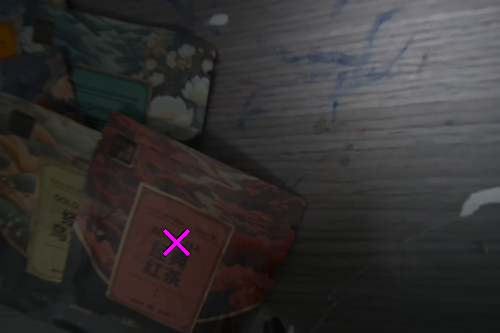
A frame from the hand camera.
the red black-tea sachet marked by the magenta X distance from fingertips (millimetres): 41
